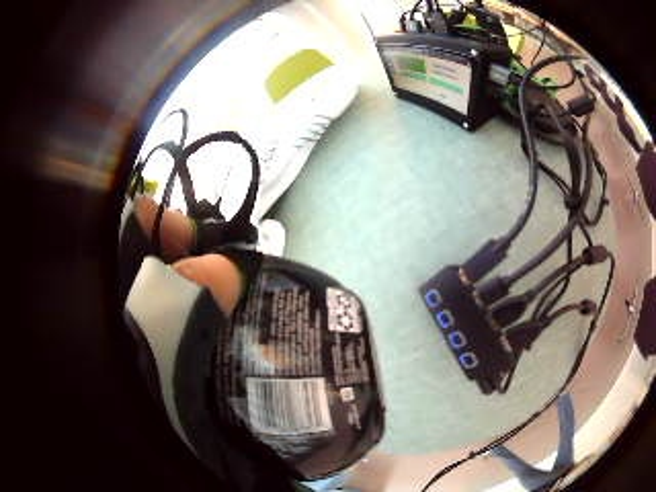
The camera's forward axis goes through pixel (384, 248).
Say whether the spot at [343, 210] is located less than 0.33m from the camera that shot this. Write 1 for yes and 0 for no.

1

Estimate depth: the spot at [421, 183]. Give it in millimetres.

Around 151mm.

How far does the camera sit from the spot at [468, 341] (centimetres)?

Somewhere near 9.8cm.

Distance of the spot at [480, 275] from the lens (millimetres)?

Somewhere near 100mm.

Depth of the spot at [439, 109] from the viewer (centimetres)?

Its depth is about 14.1cm.

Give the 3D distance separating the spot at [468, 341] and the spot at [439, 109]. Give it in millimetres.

It's about 228mm.

